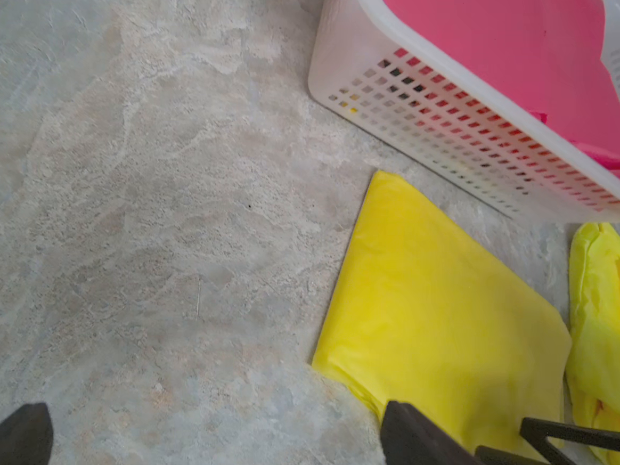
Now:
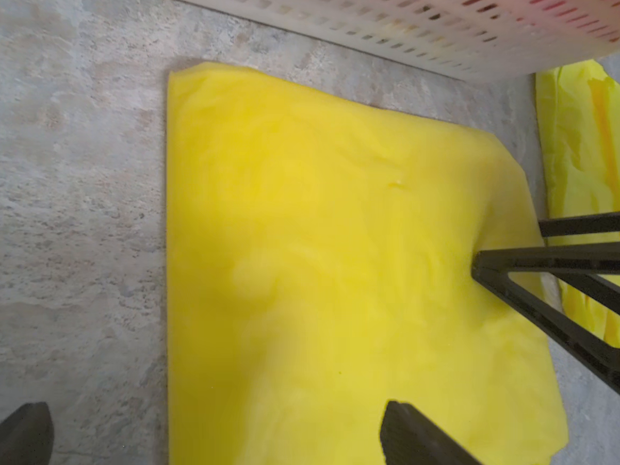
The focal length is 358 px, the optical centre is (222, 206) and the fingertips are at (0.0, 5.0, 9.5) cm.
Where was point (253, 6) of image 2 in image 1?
[386, 133]
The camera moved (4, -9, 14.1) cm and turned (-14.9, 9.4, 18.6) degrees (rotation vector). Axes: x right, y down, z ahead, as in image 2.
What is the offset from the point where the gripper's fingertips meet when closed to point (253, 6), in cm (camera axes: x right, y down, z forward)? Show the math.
In image 1: (386, 133)
Lens distortion: small, but non-square pixels can throw off triangulation
Depth: about 15.1 cm
Right of the camera: about 1.3 cm
Down from the camera: about -7.9 cm
Offset = (right, down, depth) - fingertips = (1.3, -7.9, 15.1) - (0.0, 5.0, 9.5) = (1.3, -12.9, 5.6) cm
Between the fingers? no
